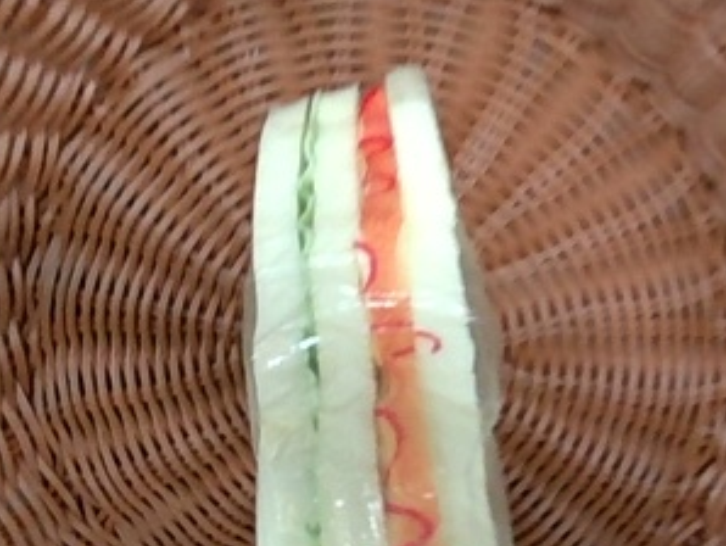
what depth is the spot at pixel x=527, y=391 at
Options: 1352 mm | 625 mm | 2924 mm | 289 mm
289 mm
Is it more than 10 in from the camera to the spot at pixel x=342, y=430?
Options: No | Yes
No
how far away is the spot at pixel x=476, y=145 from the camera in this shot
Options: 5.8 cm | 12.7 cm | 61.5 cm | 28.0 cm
28.0 cm
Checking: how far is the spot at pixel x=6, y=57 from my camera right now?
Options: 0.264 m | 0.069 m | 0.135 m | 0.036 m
0.264 m
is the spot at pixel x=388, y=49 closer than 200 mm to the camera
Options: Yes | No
No
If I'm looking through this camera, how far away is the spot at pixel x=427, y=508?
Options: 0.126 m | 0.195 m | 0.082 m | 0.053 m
0.195 m
